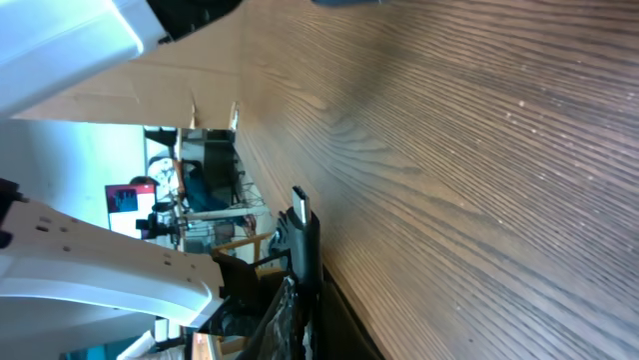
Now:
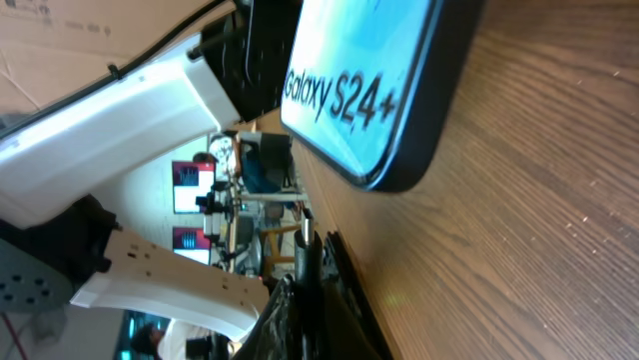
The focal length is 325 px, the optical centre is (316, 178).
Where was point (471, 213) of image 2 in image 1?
[418, 139]
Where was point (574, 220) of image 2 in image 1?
[512, 108]
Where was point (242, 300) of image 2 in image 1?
[189, 277]
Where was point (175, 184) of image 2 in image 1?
[110, 210]
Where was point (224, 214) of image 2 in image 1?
[169, 236]
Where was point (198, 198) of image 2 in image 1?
[138, 221]
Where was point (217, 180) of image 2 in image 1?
[158, 201]
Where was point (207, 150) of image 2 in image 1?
[145, 174]
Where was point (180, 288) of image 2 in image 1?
[111, 263]
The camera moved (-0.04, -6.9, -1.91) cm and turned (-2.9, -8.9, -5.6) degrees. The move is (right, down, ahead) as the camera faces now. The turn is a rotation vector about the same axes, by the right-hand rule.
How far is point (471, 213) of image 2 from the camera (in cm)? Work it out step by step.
Same point in image 1: (418, 139)
Lens distortion: small
With the camera's turn undone = (418, 139) rotated by (2.9, 8.9, 5.6) degrees = (482, 133)
Disparity in y = 133 - 213 = -80 px
Pixels from centre = 133 - 178 = -45 px
Depth = (focal length * move down - pixels from centre * move ahead) / disparity = (325 * (-6.9) - (-45) * (-1.91)) / (-80) = (-2242.5 - 85.95) / (-80) = -2328.45 / (-80) = 29.1 cm
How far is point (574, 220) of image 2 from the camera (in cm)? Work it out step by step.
Same point in image 1: (512, 108)
Lens distortion: small
With the camera's turn undone = (512, 108) rotated by (2.9, 8.9, 5.6) degrees = (599, 106)
Disparity in y = 106 - 220 = -114 px
Pixels from centre = 106 - 178 = -72 px
Depth = (focal length * move down - pixels from centre * move ahead) / disparity = (325 * (-6.9) - (-72) * (-1.91)) / (-114) = (-2242.5 - 137.52) / (-114) = -2380.02 / (-114) = 20.9 cm
